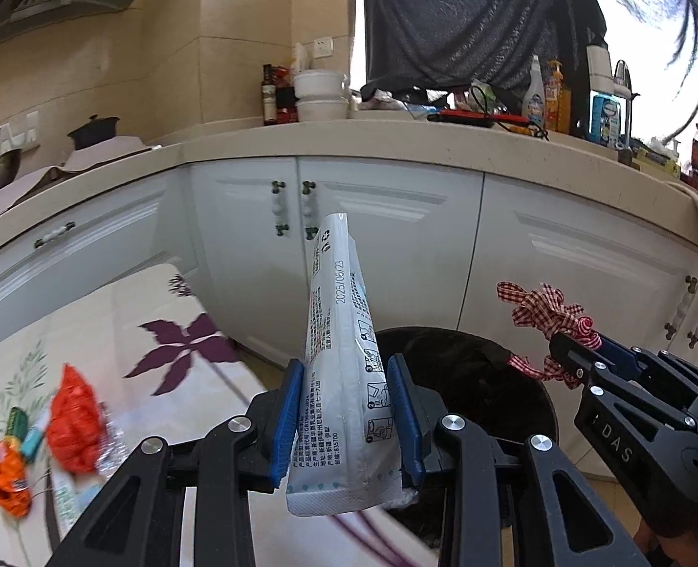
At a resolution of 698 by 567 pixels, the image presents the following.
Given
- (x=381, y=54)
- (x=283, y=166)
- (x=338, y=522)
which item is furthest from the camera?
(x=381, y=54)

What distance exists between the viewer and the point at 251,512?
4.88 inches

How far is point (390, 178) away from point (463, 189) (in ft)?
0.387

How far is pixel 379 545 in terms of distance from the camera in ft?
0.363

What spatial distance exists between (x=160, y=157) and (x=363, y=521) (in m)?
0.819

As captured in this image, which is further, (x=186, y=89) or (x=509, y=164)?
(x=186, y=89)

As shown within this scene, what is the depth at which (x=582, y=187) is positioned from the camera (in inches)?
11.36

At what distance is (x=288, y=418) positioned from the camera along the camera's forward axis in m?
0.082

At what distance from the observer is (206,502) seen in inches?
1.72

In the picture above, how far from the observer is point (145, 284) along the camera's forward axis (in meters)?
0.346

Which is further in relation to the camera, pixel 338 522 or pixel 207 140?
pixel 207 140

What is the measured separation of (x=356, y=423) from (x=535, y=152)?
38.5 centimetres

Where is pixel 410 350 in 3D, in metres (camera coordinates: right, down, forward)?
(0.080, 0.086, 0.377)

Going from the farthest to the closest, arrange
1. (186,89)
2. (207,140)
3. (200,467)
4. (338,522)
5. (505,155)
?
(186,89)
(207,140)
(505,155)
(338,522)
(200,467)

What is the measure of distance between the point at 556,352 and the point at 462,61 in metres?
1.017

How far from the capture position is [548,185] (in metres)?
0.318

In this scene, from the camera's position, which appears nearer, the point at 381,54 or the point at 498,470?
the point at 498,470

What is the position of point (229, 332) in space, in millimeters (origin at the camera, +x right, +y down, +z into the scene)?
(-428, 173, 1000)

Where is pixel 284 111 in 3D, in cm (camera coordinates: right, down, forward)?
(-21.7, -58.9, 89.0)

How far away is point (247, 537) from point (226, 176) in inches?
28.68

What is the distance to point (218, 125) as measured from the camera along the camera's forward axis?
791 millimetres

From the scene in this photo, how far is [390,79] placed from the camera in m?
0.811

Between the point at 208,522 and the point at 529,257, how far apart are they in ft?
1.569
